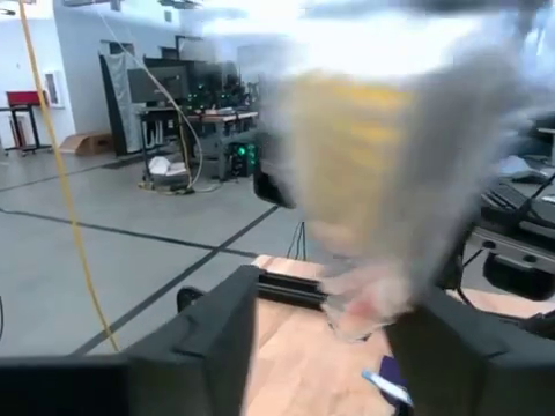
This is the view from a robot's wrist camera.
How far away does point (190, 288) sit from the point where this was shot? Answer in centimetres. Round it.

The camera is separated from point (190, 288) by 69 cm.

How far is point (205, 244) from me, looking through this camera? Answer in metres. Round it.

Point (205, 244) appears at a camera distance of 3.02 m.

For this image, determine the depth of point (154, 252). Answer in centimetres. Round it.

From where the picture was taken, point (154, 252) is about 289 cm away.

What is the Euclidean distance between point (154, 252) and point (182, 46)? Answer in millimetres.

Taking depth into account, point (154, 252) and point (182, 46) are 3927 mm apart.

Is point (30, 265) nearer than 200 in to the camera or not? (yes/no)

yes

